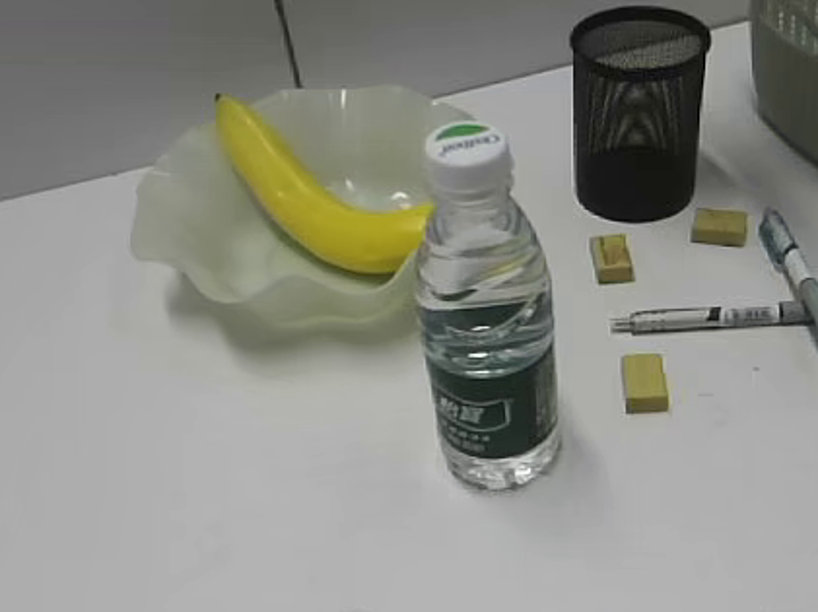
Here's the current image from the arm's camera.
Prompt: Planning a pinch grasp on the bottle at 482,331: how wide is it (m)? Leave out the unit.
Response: 0.055

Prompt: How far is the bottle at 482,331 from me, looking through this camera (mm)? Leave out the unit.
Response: 379

